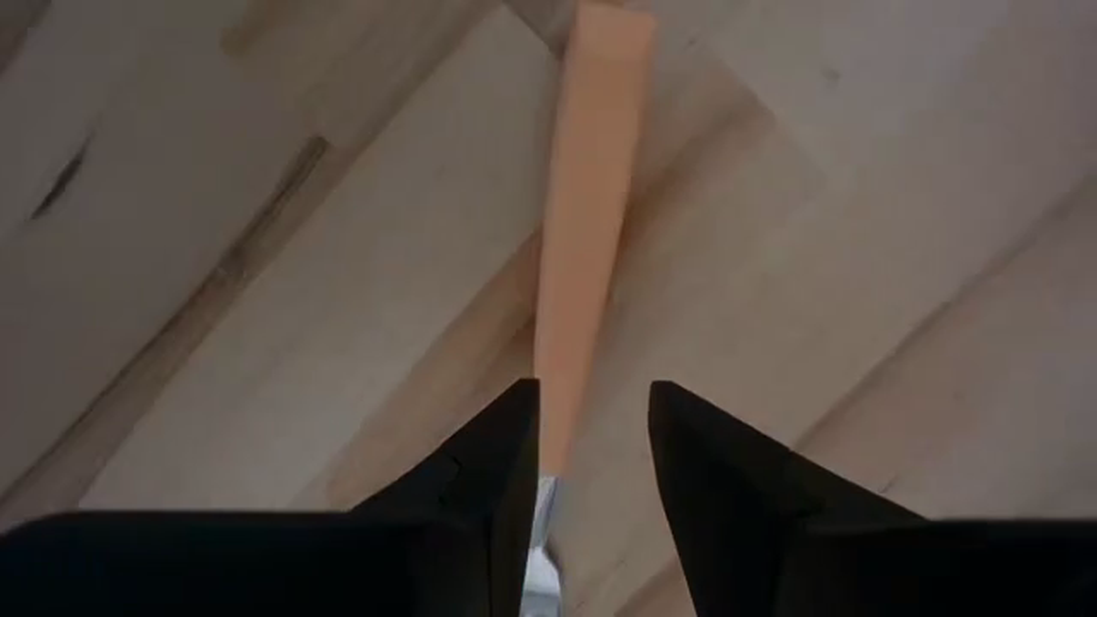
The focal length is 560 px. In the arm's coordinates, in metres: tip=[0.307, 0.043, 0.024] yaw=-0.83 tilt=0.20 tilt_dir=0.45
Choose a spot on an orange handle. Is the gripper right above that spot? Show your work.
Orange handle: at (583, 242)
Spot straight below the gripper: (588, 375)
Gap right in the picture ≈ -0.002 m
Gap up in the picture ≈ 0.032 m
Picture right, in the arm's axes = (cos(yaw), sin(yaw)) = (cos(-0.83), sin(-0.83)) = (0.675, -0.738)
Picture up, in the arm's axes = (-sin(yaw), cos(yaw)) = (0.738, 0.675)
Move = gap right * picture right + gap up * picture up = -0.002 * (0.675, -0.738) + 0.032 * (0.738, 0.675) = (0.022, 0.023) m
Target = tip + move = (0.307, 0.043) + (0.022, 0.023) = (0.329, 0.066) m
Length of the move = sqrt(0.022^2 + 0.023^2) = 0.032 m
Lined up (within 0.02 m)? 0.032 >= 0.02, so no
